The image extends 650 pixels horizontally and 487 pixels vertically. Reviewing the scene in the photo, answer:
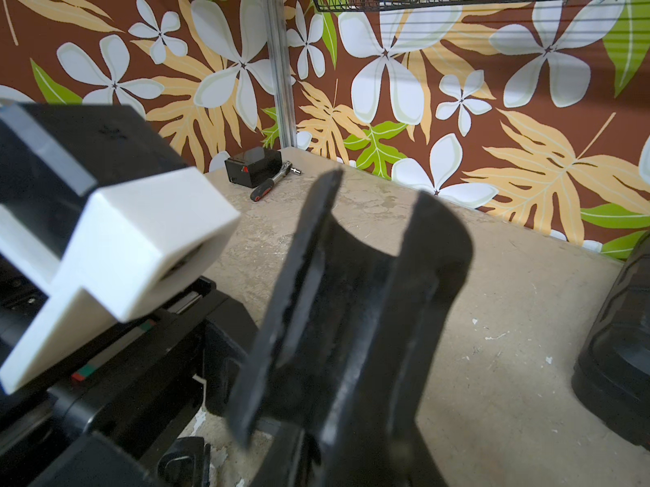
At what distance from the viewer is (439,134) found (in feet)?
1.69

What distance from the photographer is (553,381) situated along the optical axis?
23.8 centimetres

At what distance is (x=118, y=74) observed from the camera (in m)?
0.54

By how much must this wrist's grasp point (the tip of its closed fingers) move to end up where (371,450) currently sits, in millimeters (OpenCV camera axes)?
(2, -10, -37)

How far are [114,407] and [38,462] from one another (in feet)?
0.08

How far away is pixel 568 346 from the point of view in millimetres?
264

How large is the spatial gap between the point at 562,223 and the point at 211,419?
0.55 meters

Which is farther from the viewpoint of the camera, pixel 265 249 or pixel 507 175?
pixel 507 175

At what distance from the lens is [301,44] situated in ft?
2.20

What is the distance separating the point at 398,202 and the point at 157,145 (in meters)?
0.47

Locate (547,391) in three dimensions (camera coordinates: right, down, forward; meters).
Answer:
(0.200, 0.124, 0.231)

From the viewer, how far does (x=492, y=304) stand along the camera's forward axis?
12.24 inches

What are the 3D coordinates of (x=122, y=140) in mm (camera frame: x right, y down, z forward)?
(-52, -25, 75)

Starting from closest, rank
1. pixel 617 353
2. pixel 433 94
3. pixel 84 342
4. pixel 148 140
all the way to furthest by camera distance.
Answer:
pixel 148 140, pixel 84 342, pixel 617 353, pixel 433 94

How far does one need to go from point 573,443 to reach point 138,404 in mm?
294

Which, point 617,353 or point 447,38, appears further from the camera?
point 447,38

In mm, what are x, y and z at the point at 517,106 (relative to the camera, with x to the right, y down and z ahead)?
(302, -199, 406)

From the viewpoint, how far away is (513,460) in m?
0.20

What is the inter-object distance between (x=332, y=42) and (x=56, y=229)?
0.68m

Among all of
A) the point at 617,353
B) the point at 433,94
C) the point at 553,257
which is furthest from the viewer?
the point at 433,94

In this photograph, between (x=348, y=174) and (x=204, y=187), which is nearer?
(x=204, y=187)

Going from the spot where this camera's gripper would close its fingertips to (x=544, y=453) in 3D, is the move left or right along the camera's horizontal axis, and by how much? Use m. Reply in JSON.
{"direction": "right", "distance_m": 0.161}

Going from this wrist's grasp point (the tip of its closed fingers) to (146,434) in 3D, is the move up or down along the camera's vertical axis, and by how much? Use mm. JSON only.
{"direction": "down", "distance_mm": 26}

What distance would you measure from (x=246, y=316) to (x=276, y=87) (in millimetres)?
754

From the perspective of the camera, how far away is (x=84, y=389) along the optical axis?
0.10 meters

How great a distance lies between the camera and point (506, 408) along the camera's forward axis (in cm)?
22.4

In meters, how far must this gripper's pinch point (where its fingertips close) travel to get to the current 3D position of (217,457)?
0.18
